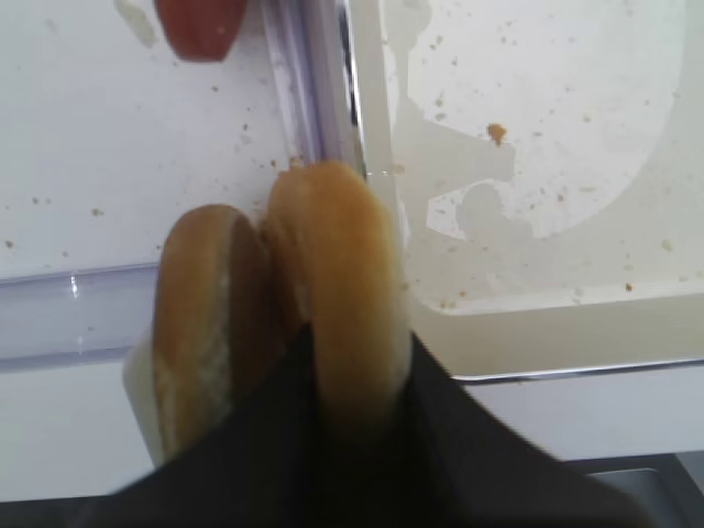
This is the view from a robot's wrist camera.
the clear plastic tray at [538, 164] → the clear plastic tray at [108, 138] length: 5.2 inches.
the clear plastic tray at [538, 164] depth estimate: 6.6 inches.
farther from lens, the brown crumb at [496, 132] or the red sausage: The brown crumb.
